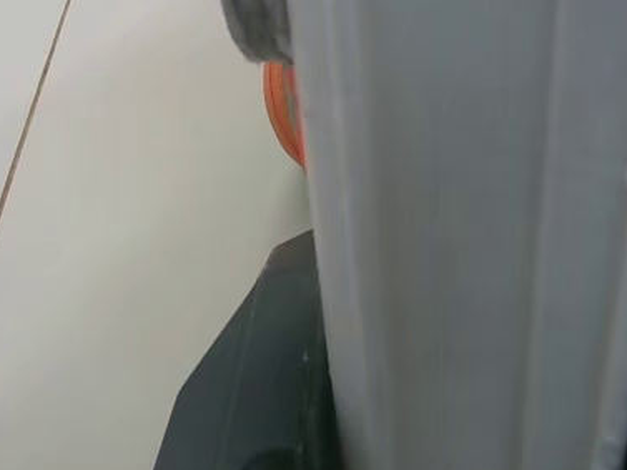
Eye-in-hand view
The range from the camera to pixel 383,445 is 63 millimetres.
The distance from the camera to pixel 444,155 is 54 millimetres.
The range from the camera to pixel 261,55 is 62 millimetres.
The camera is separated from pixel 428,372 by 59 millimetres.
The estimated depth of pixel 531,427 from the camera is 60 millimetres.
Pixel 509,145 appears at a camera distance of 54 millimetres.
In this image, the depth of pixel 170,467 is roughly 58 millimetres.
